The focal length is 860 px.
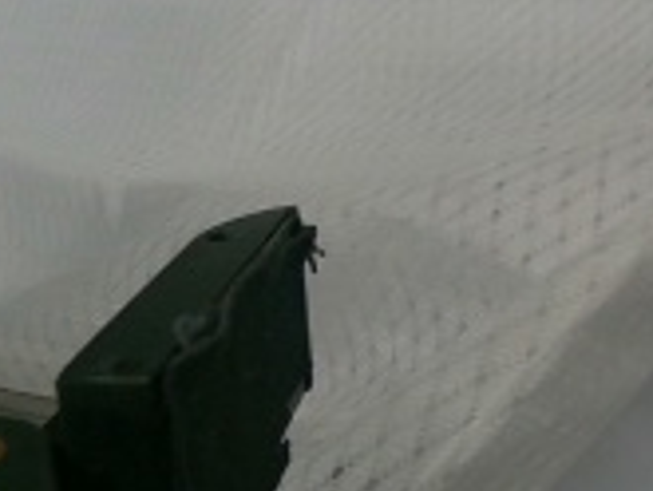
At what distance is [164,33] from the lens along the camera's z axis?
30.5 centimetres

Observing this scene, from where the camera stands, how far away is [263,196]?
24.6 centimetres

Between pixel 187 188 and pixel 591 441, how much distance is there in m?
0.143

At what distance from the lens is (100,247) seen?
271 millimetres

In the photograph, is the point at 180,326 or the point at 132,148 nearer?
the point at 180,326

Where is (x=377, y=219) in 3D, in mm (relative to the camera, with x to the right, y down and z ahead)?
(13, -6, 214)

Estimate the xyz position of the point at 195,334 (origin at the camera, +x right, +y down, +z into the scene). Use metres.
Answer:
(-0.011, 0.008, 0.080)

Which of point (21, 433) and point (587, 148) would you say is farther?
point (587, 148)

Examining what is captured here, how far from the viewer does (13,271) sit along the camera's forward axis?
0.941 feet

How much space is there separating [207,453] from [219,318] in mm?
12

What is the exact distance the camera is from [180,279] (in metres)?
0.090

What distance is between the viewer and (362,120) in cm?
24.1

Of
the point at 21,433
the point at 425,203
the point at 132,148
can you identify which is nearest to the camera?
the point at 21,433

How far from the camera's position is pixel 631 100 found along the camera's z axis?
0.198 meters

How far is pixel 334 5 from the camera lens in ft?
0.880

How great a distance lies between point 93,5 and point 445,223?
0.191 meters

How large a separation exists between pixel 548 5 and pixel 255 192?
0.095m

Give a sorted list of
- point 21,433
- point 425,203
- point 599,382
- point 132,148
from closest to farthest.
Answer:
point 21,433 < point 599,382 < point 425,203 < point 132,148

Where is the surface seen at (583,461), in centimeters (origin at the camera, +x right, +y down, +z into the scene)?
(5.2, 4.4, 16.9)

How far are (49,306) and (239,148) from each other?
0.068 meters

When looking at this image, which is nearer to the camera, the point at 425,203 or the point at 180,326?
the point at 180,326

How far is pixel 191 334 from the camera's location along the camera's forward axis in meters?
0.080

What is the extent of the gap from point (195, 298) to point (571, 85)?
0.151 meters
